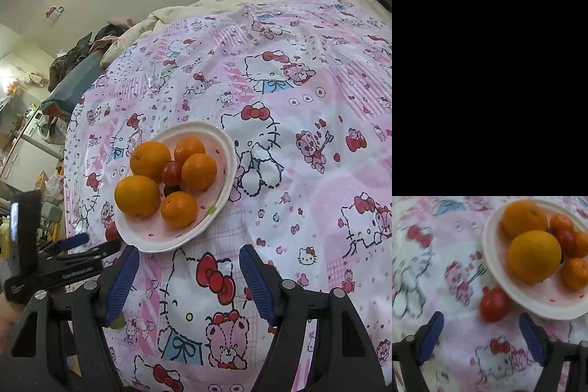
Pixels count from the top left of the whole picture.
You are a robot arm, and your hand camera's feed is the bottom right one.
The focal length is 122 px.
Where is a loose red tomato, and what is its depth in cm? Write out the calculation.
Pixel: (494, 304)
Edges: (491, 289), (497, 321)
Size in the image = sqrt((497 - 491)**2 + (321 - 289)**2) = 33 px
True size ~ 3.5 cm
Depth = focal length * true size / size in the image = 122 * 3.5 / 33 = 12.9 cm
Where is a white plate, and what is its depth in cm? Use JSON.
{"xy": [539, 311], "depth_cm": 11.1}
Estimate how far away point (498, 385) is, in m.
0.106
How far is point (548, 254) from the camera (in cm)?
10.0
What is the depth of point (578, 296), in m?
0.125
